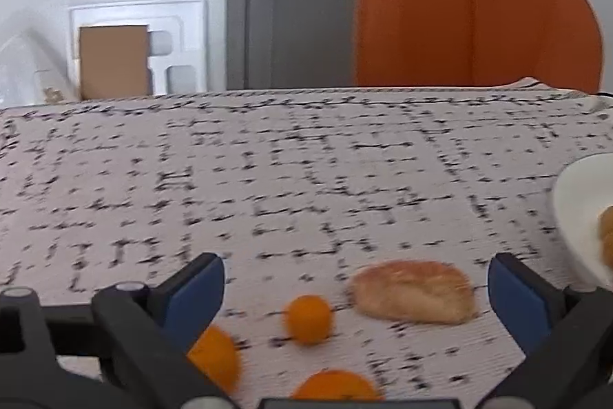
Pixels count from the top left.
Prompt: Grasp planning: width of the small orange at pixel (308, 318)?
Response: 2.4 cm.

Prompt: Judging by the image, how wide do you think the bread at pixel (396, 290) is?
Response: 3.3 cm.

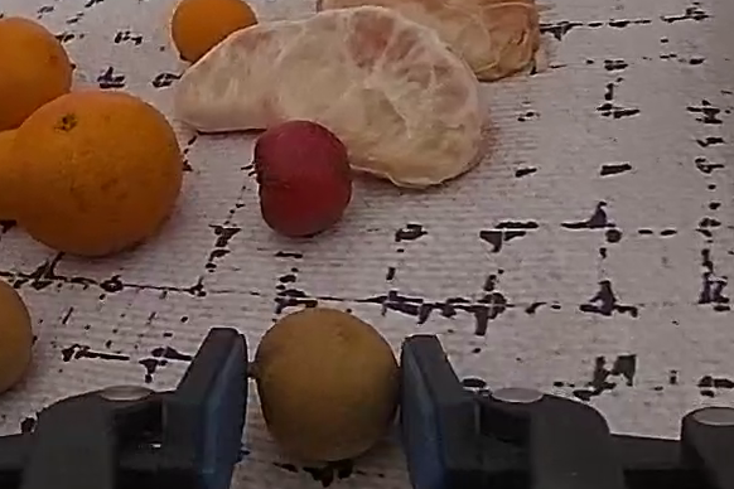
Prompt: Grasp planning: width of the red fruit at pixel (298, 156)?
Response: 2.0 cm.

